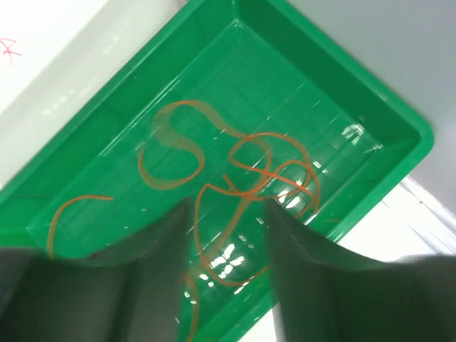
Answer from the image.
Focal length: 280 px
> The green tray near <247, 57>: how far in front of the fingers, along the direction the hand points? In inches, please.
9.9 inches in the pointing direction.
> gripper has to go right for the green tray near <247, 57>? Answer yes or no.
Yes.
